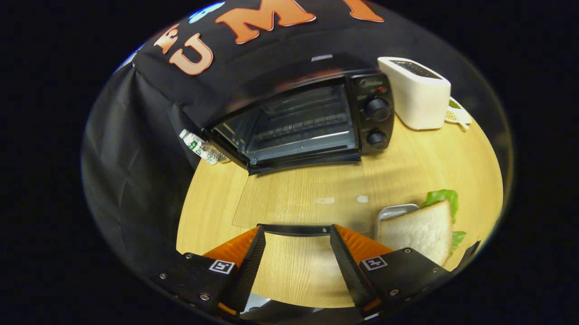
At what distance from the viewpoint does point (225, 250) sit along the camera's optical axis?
0.290ft

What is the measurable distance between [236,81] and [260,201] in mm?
674

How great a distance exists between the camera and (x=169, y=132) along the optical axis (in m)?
0.68

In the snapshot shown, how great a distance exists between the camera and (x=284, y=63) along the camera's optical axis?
47.7 centimetres

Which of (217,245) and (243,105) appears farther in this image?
(217,245)

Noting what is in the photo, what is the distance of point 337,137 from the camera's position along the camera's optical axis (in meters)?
0.29

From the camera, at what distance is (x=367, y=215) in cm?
22.0

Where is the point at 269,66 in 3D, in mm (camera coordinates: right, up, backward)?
(-108, 516, -497)

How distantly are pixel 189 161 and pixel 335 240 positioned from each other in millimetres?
1016

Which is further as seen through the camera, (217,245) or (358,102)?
(217,245)

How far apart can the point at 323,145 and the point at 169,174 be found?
90.9cm

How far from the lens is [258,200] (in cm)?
33.3

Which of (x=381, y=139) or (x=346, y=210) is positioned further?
(x=346, y=210)

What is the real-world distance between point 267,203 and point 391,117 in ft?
1.01

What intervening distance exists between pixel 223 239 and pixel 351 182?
347 mm

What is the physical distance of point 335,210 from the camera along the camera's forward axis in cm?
24.9

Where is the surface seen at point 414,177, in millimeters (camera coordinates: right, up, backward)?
(228, -19, -213)

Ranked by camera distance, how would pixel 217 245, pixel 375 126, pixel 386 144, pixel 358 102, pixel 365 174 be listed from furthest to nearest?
pixel 217 245, pixel 365 174, pixel 386 144, pixel 375 126, pixel 358 102

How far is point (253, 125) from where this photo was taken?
0.39 meters

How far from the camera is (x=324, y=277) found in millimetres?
182

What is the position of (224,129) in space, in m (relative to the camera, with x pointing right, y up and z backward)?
(-0.151, 0.096, -0.286)

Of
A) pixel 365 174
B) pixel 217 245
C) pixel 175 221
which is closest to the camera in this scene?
pixel 365 174

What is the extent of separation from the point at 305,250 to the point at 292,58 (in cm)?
73.0
